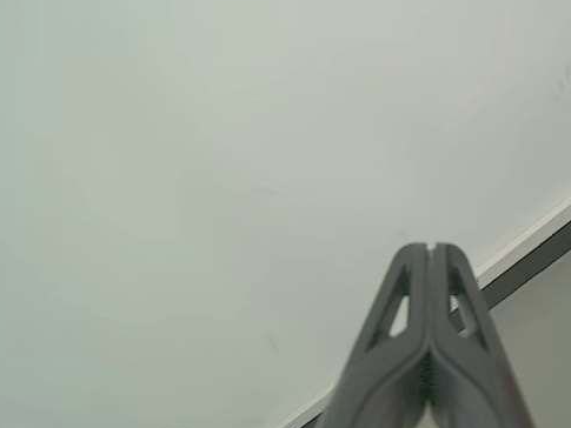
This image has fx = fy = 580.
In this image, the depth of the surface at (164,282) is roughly 87 centimetres.
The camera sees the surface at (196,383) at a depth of 98 centimetres.
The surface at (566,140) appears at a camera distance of 67 centimetres.
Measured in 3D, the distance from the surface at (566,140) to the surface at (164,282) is 58 centimetres.
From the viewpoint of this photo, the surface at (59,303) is 92 centimetres away.
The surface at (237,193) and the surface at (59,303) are 33 centimetres apart.
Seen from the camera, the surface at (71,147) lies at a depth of 78 centimetres.
